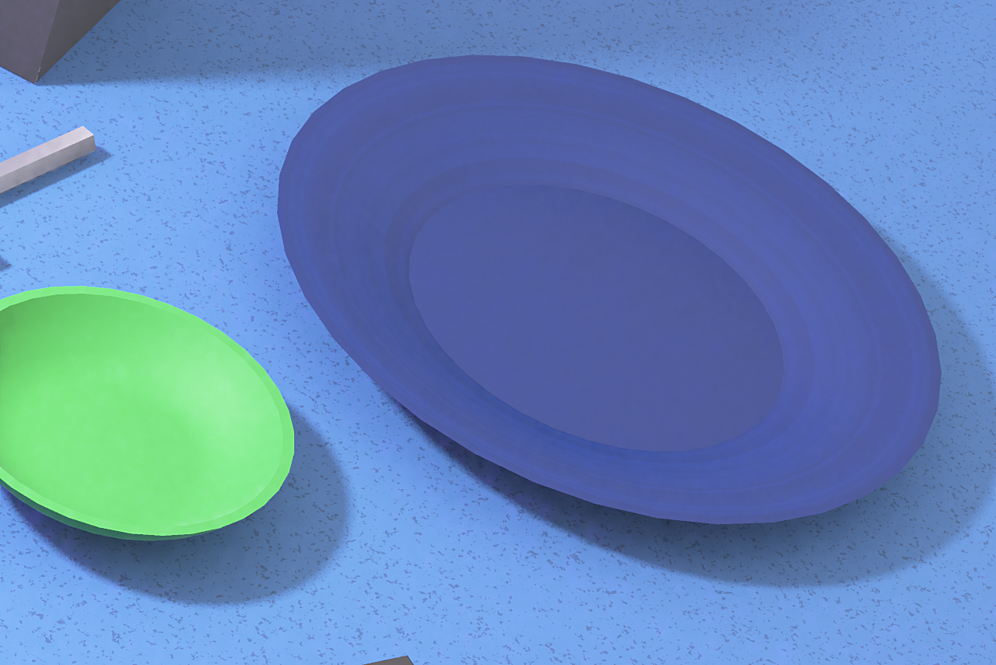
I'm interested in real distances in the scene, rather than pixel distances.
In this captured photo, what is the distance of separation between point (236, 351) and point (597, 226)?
15.5 cm

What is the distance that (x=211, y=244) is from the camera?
1.056m

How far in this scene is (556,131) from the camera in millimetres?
1128

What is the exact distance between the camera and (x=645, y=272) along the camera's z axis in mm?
1101

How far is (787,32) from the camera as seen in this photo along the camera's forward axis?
4.032 feet

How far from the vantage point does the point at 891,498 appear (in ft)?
3.492

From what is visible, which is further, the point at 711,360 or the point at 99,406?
the point at 711,360

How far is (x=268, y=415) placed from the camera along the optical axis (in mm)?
984

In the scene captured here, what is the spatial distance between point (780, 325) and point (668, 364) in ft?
0.149

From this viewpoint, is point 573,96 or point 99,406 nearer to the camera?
point 99,406

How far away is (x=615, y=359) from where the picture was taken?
1.066m

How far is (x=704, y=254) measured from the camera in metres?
1.117

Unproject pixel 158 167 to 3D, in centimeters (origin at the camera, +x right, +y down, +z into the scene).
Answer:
(-9.6, -4.6, 107.5)

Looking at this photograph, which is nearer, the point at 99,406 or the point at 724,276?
the point at 99,406

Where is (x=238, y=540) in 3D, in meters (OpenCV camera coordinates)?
(-0.066, 0.053, 0.970)

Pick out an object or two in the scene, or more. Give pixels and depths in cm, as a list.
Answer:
- plate (608, 289): 109.0 cm

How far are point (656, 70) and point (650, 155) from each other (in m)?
0.062
